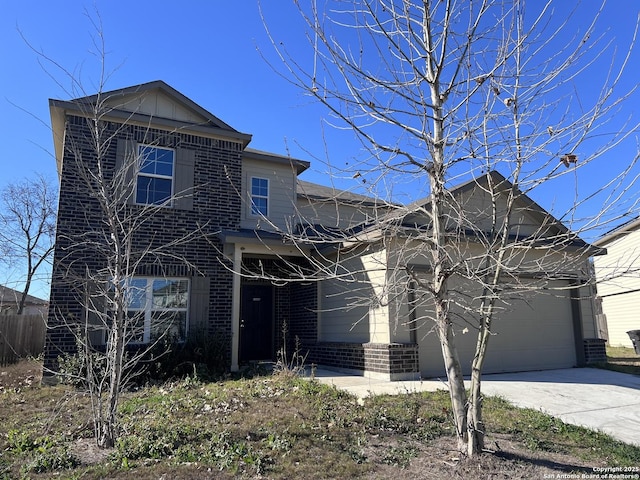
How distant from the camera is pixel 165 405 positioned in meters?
6.93

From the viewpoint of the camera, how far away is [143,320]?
1044 centimetres

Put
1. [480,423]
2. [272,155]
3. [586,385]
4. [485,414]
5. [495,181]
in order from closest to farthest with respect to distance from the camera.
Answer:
[480,423], [485,414], [586,385], [495,181], [272,155]

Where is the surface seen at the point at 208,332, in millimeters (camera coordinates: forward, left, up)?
(10461, 2569, -2131)

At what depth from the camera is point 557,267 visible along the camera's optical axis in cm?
503

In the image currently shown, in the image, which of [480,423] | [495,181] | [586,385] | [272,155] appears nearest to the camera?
[480,423]

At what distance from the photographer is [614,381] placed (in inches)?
384

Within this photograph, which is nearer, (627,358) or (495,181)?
(495,181)

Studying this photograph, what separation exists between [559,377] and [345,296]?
5.17m

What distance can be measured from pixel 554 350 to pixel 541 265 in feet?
28.2

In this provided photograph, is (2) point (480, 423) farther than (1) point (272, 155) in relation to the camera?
No

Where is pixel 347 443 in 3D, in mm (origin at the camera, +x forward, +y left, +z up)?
(5242, -318, -2350)

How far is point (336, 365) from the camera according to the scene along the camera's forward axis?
11.1m

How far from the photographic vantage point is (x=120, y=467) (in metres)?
4.48

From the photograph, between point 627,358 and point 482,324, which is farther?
point 627,358

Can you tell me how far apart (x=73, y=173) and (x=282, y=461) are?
841 cm

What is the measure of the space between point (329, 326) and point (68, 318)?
6012 mm

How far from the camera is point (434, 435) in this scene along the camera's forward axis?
5.57 metres

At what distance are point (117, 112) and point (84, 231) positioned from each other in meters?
2.95

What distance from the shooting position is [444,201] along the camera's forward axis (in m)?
4.87

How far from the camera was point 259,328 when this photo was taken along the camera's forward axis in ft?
42.2

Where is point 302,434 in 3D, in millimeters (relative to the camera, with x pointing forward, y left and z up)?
(5457, 210, -2338)

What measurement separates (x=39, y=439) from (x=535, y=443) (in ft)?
19.1
